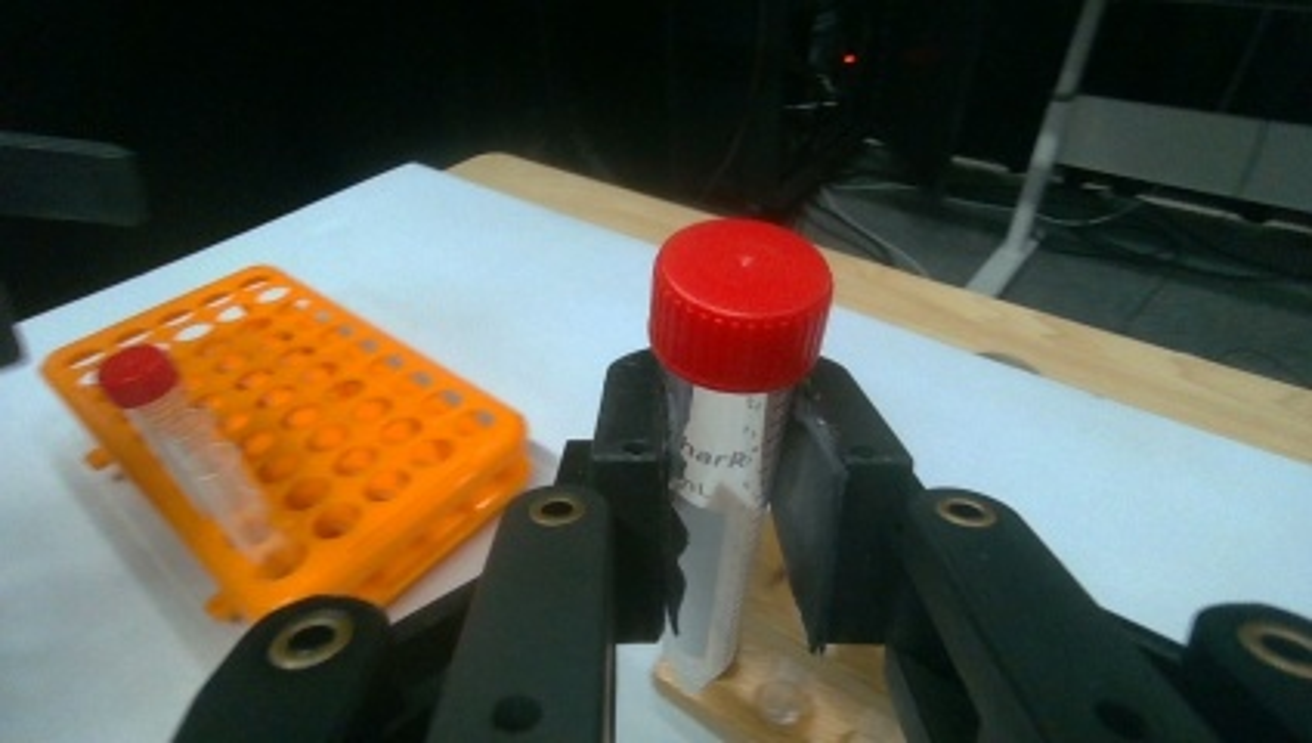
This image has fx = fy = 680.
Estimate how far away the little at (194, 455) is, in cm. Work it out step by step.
Real span ≈ 9.0 cm
Edges: (120, 351), (277, 570)
Span in pixels = √((277 - 120)² + (570 - 351)²) = 269 px
Depth = focal length · real span / span in pixels = 680 · 9.0 / 269 = 22.8 cm
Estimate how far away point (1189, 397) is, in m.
0.383
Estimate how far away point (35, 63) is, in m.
0.836
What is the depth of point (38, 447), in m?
0.362
